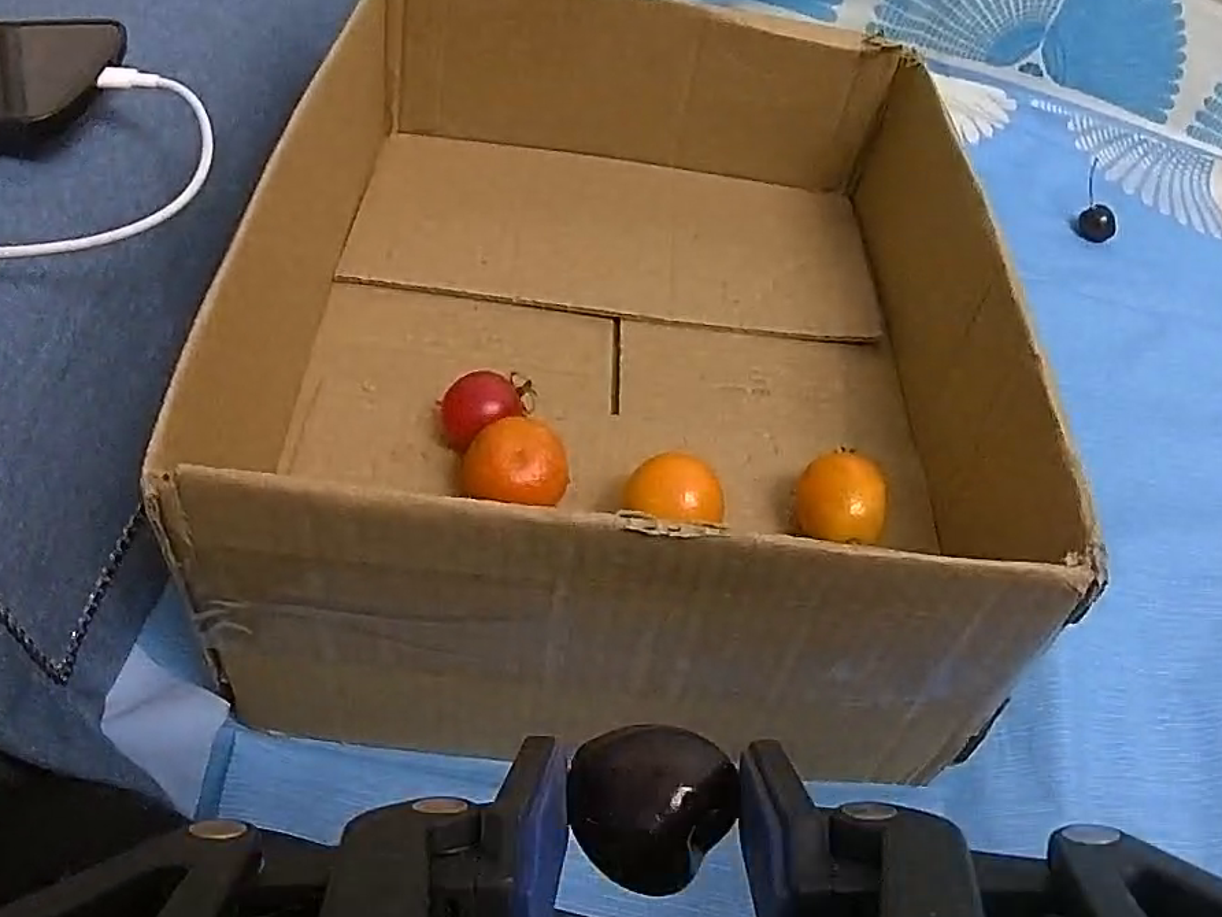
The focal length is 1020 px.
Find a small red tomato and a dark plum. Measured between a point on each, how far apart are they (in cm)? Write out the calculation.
Small red tomato: at (478, 402), depth ≈ 38.3 cm
Dark plum: at (654, 816), depth ≈ 13.6 cm
Offset across the image ≈ 10.9 cm
Depth offset = 38.3 - 13.6 = 24.7 cm
Distance = sqrt(offset across the image^2 + depth offset^2) = sqrt(10.9^2 + 24.7^2) = 27.0 cm
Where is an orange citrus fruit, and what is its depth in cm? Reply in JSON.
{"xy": [517, 463], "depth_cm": 36.1}
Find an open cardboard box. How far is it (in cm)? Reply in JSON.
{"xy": [633, 617], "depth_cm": 29.0}
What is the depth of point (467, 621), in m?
0.291
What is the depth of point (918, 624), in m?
0.294
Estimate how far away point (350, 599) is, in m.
0.283
